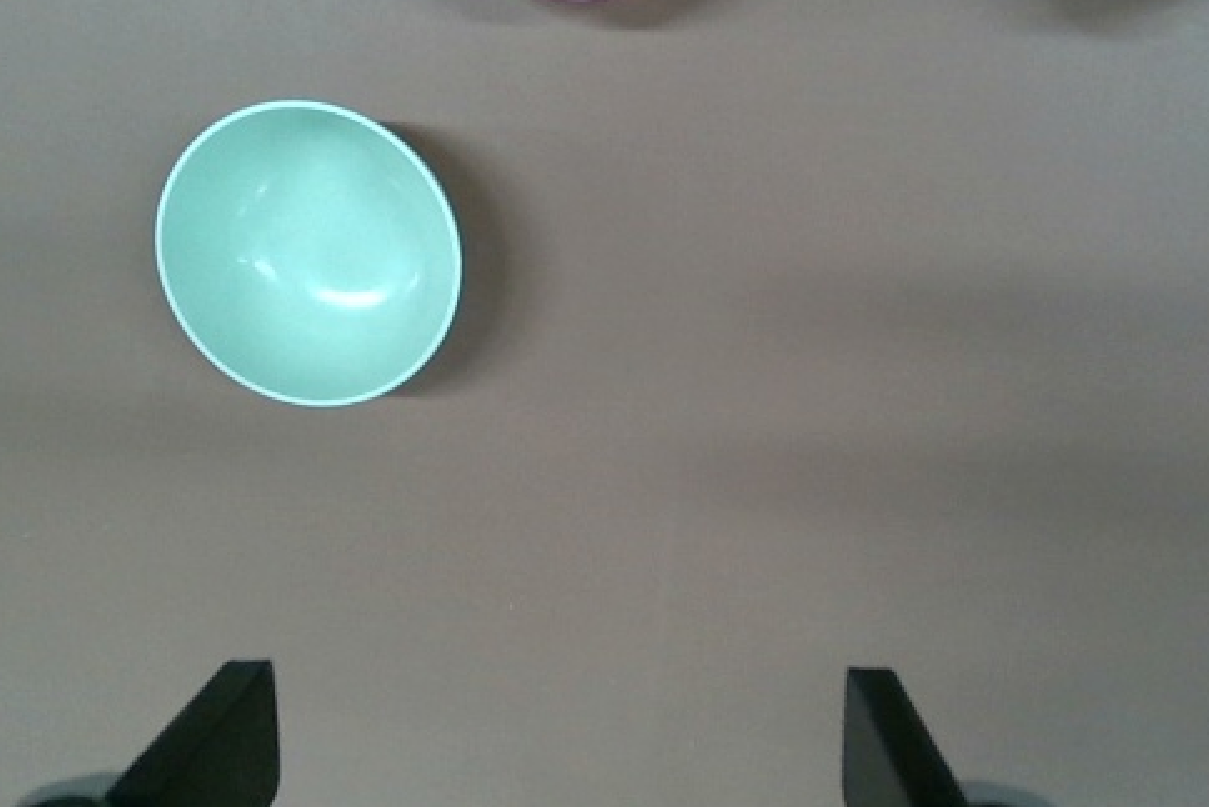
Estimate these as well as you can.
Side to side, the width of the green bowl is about 13.4 centimeters.
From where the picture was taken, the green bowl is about 46.2 centimeters away.
